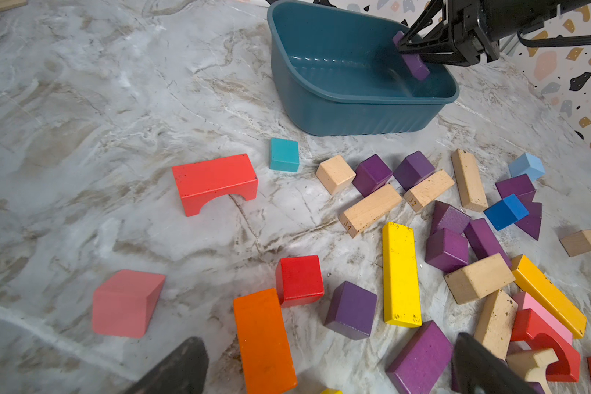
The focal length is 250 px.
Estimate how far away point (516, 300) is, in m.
0.266
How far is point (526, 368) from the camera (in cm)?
21.9
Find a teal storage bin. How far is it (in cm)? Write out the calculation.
Pixel: (347, 87)
Opposite edges: (361, 13), (365, 134)
Span in the image = √((365 - 361)² + (134 - 13)²) = 121 px
Actual span ≈ 16.5 cm
Depth = focal length · actual span / span in the image = 250 · 16.5 / 121 = 34.1 cm
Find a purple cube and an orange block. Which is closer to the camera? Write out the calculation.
Purple cube: at (416, 369), depth ≈ 19.2 cm
Orange block: at (267, 361), depth ≈ 15.1 cm
Depths: 15.1 < 19.2
Closer to the camera: orange block
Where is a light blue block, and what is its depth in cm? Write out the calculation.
Pixel: (284, 149)
Opposite edges: (284, 170), (285, 139)
Span in the image = √((285 - 284)² + (170 - 139)²) = 31 px
Actual span ≈ 3.1 cm
Depth = focal length · actual span / span in the image = 250 · 3.1 / 31 = 25.0 cm
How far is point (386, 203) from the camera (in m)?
0.257
